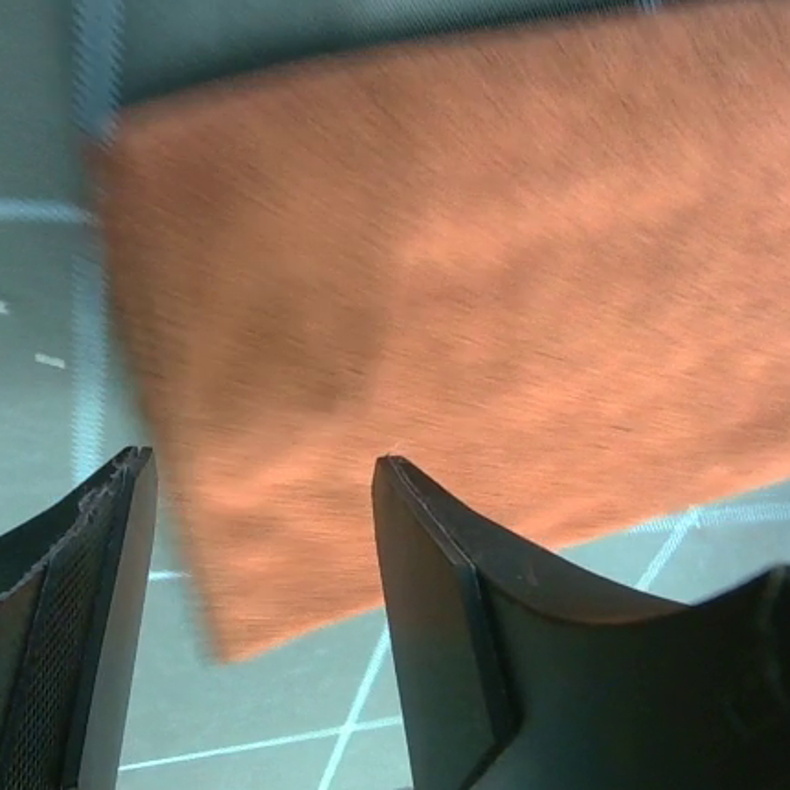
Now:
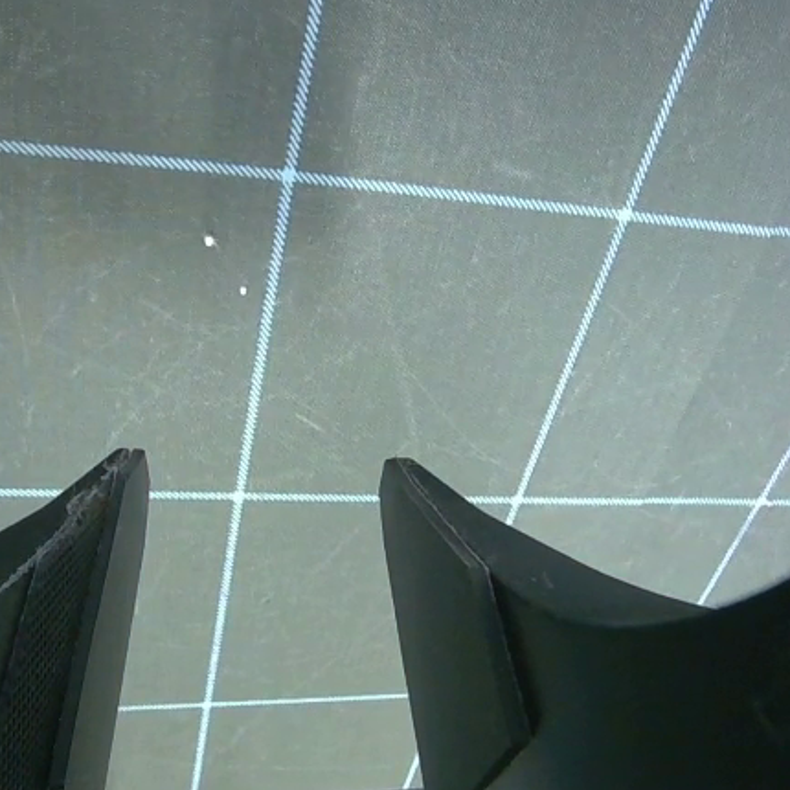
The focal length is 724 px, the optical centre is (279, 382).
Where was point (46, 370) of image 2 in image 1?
out of view
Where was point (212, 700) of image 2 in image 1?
hidden
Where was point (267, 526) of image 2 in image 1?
hidden
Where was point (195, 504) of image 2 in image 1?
hidden
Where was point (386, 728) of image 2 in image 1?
[289, 768]
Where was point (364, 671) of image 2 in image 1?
[260, 722]
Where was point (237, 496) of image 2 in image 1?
hidden
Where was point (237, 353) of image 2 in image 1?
[53, 433]
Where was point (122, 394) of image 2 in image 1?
out of view
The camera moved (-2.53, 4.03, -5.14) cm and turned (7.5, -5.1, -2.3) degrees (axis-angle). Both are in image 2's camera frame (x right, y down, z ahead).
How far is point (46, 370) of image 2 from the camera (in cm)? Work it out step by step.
Match in image 1: out of view, so can't triangulate
Estimated depth ≈ 21.1 cm
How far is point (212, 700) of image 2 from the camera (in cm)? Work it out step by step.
Match in image 1: hidden, so can't triangulate
Estimated depth ≈ 29.5 cm
